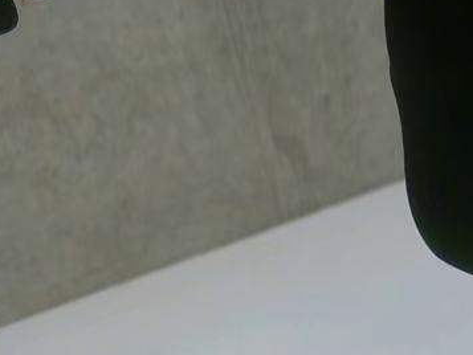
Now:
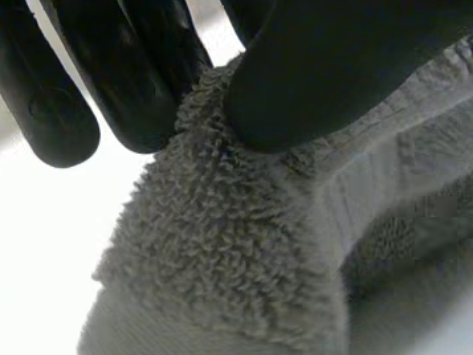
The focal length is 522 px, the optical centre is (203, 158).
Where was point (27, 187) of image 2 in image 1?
out of view
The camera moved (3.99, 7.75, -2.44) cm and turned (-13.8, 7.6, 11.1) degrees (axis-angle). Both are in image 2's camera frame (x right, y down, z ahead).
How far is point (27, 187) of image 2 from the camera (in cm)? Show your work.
Same point in image 1: out of view, so can't triangulate
Depth ≈ 57.4 cm
